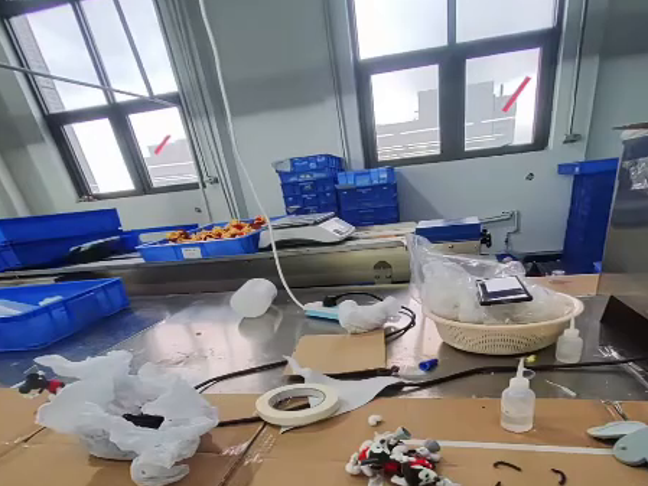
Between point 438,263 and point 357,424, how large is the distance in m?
0.427

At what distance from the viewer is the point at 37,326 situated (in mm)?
1003

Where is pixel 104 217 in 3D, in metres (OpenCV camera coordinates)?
(-0.946, -0.123, 2.085)

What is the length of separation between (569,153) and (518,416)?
10.635 ft

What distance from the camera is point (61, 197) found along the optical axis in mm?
4139

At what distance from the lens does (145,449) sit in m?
0.411

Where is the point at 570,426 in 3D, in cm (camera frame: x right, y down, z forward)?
(28.5, 27.0, 45.9)

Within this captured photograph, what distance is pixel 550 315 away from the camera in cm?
68.4

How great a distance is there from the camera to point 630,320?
0.694 metres

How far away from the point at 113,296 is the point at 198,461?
3.154 ft

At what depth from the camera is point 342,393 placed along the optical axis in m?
0.577

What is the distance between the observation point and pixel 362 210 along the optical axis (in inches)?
116.97

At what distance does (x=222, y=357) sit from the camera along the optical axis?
827mm

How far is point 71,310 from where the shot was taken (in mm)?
1126

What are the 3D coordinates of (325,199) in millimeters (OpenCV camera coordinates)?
(4, -329, 3074)
